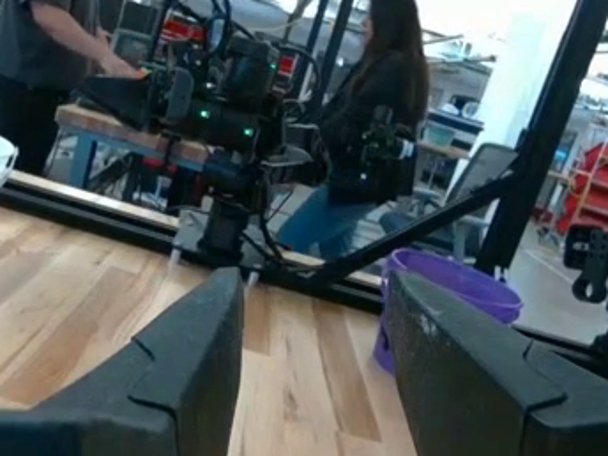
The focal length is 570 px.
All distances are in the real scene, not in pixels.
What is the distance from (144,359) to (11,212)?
0.759 m

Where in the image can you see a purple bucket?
(460, 292)

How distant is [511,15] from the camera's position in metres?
4.659

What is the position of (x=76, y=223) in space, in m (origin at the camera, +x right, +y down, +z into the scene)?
(-0.308, -0.006, 0.756)

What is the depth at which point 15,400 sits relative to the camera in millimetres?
397

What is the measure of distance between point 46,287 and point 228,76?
0.302 m

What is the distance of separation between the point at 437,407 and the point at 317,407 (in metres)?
0.457

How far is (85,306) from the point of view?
1.832 feet

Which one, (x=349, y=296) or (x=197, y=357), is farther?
(x=349, y=296)

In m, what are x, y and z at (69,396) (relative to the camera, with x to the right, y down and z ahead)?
(-0.025, 0.018, 0.061)

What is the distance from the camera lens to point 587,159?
15.333ft

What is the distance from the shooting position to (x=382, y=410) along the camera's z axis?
1.814 feet

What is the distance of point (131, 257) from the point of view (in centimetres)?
71.9

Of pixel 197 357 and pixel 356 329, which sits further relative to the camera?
pixel 356 329

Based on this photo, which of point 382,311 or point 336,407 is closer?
point 336,407

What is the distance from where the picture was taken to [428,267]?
72.0 cm

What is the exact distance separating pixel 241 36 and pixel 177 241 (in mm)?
284

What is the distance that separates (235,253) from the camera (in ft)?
2.556
